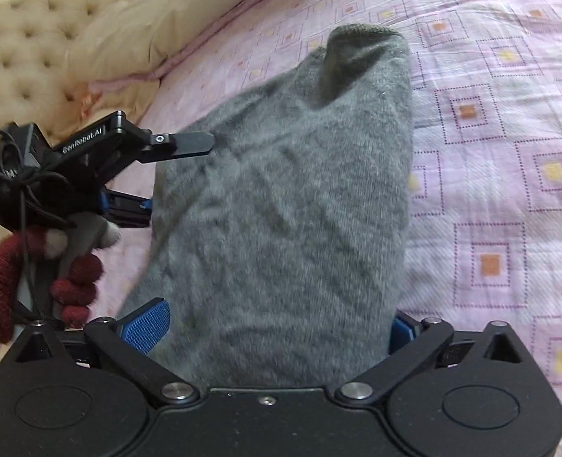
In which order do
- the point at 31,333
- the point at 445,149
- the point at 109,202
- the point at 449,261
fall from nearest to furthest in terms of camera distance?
the point at 31,333 → the point at 449,261 → the point at 445,149 → the point at 109,202

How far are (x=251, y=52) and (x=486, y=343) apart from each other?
0.41 metres

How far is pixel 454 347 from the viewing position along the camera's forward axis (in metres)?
0.08

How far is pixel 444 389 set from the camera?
0.05m

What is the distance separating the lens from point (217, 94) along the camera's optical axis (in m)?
0.37

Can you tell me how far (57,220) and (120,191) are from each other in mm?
350

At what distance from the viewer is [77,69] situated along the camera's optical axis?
61.4 centimetres

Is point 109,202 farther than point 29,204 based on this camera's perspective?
Yes

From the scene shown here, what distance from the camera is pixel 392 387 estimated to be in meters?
0.06

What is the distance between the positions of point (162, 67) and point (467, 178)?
26.87 inches

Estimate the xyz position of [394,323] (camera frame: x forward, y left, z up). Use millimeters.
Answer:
(104, -42, -35)

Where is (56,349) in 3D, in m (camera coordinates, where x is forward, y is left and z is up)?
(0.062, 0.061, -0.033)

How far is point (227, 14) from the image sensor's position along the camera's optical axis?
464 mm

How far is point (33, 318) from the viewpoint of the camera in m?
0.16

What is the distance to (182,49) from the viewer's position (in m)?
0.55

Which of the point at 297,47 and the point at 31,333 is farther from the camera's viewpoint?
the point at 297,47

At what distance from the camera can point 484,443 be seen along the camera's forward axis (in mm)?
35

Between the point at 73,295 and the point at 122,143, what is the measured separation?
4.80 inches

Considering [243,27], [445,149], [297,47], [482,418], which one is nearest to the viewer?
[482,418]

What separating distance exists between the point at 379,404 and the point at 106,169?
203 mm

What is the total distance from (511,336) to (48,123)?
1.16 metres

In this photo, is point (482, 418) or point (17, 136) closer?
point (482, 418)

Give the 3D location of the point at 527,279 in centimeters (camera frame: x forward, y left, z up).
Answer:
(10.0, -10.9, -2.2)
